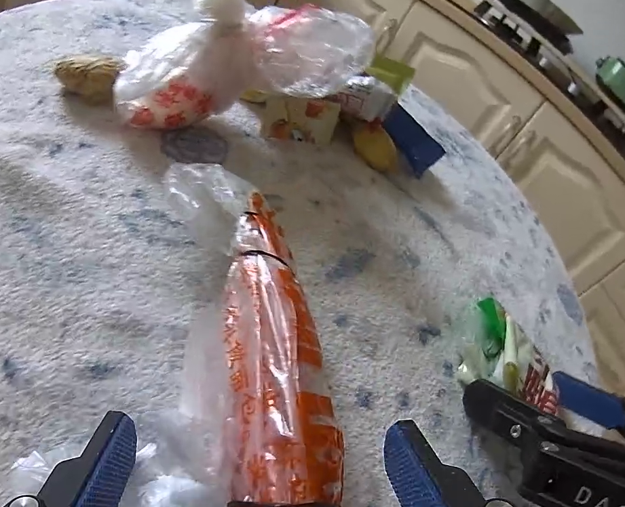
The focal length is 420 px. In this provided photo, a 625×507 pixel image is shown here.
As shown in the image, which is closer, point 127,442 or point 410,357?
point 127,442

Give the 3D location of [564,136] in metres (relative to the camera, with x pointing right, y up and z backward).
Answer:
(0.591, 0.290, -0.830)

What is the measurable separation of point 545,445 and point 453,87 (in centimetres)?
101.0

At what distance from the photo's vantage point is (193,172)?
0.599ft

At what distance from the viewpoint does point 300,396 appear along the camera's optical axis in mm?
116

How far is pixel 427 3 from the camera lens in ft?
2.971

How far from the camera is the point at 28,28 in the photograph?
25.3cm

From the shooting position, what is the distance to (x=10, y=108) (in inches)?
7.57

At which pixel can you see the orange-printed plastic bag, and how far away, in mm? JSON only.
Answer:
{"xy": [277, 403], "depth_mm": 113}

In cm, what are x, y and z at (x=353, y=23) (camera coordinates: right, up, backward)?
(2.3, 11.6, -18.9)

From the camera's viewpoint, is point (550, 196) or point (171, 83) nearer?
point (171, 83)

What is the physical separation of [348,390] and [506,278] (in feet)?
0.600

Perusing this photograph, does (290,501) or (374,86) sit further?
(374,86)

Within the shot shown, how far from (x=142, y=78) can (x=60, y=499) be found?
18.9 cm

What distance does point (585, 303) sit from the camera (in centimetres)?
92.1

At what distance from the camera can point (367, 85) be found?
24.6 cm

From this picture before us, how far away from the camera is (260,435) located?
10.8 centimetres

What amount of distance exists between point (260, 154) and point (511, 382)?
0.190m
